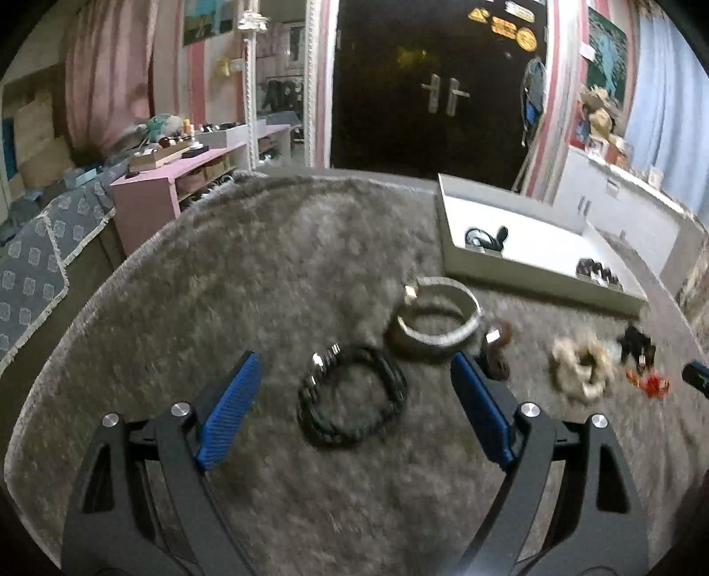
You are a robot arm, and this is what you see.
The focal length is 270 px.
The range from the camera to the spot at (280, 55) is 121 centimetres.
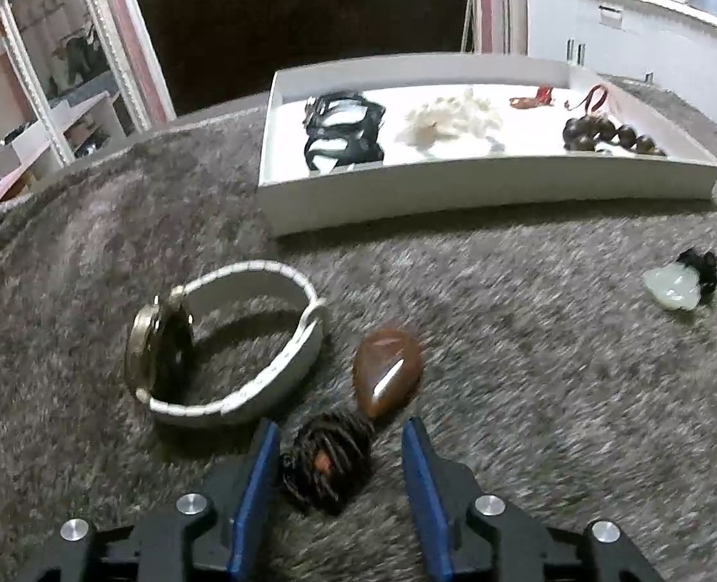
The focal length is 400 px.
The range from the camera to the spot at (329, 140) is 21 centimetres.
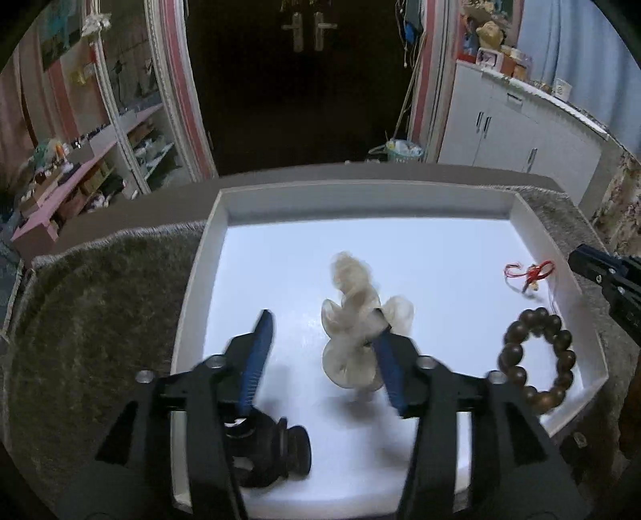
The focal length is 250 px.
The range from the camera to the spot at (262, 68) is 116 centimetres.
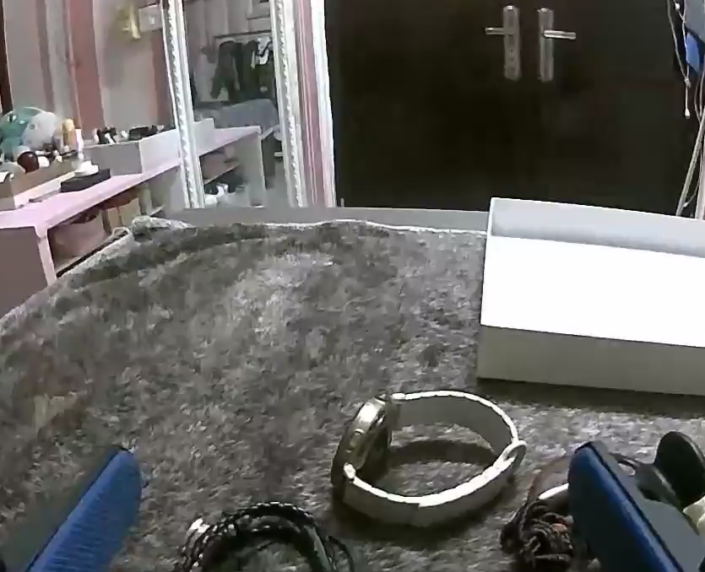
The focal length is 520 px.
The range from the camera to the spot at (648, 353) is 24 centimetres.
